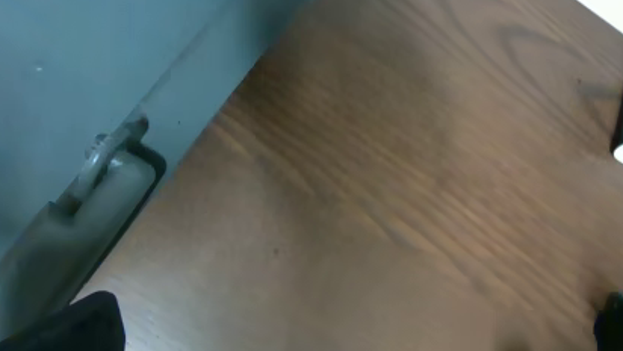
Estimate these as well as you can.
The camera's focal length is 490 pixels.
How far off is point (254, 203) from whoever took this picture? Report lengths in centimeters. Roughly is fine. 40 centimeters
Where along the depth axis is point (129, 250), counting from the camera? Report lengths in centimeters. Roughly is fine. 38 centimeters
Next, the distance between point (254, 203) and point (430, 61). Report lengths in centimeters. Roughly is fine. 22 centimeters
